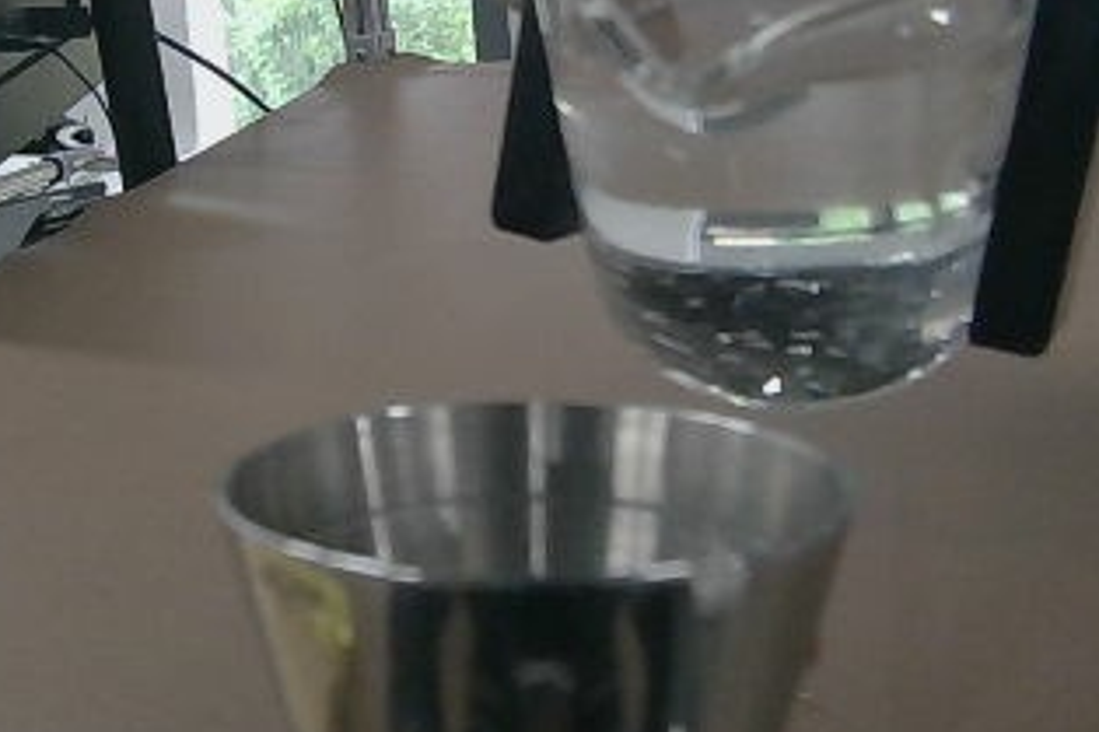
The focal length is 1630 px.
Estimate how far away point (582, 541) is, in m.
0.13
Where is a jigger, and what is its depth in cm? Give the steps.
Pixel: (544, 611)
Opposite edges: (288, 716), (782, 716)
Span in the image = 782 - 288 = 494 px
Physical span ≈ 3.5 cm
Distance = focal length × physical span / span in the image = 1630 × 3.5 / 494 = 11.5 cm
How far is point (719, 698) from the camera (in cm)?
11.0
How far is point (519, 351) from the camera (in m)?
0.77
